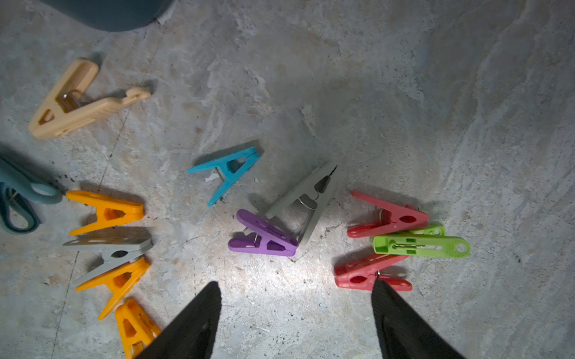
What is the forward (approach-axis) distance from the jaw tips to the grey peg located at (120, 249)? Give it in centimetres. The grey peg located at (120, 249) lies ahead of the gripper tips, along the gripper axis, by 3.9 cm.
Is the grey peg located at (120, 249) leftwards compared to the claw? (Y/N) Y.
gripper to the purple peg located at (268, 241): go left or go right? The lateral correction needed for the purple peg located at (268, 241) is to the left.
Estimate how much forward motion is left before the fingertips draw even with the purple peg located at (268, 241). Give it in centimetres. For the fingertips to be even with the purple peg located at (268, 241), the arm must advance 4.3 cm.
